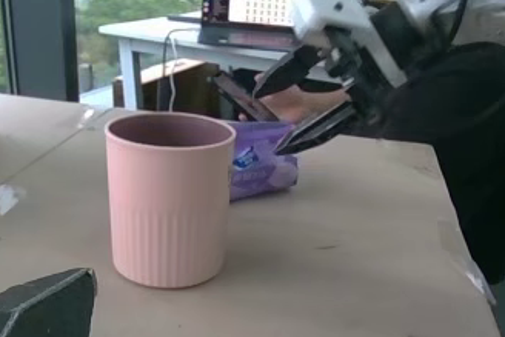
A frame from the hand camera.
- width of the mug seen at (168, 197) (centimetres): 7.6
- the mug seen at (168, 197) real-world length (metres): 0.122
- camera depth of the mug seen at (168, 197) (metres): 0.363
